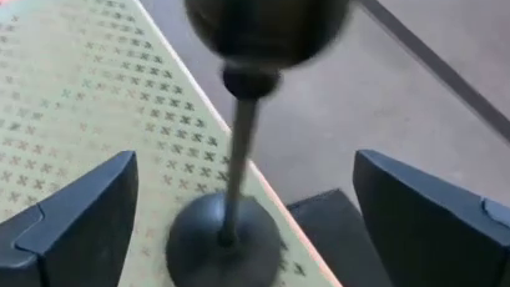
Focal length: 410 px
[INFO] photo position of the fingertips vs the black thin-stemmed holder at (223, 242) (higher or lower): Higher.
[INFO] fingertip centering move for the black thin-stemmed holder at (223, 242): Left by 1 centimeter, down by 9 centimeters.
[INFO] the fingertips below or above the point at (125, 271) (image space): Above.
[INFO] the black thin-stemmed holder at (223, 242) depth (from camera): 21 centimeters.
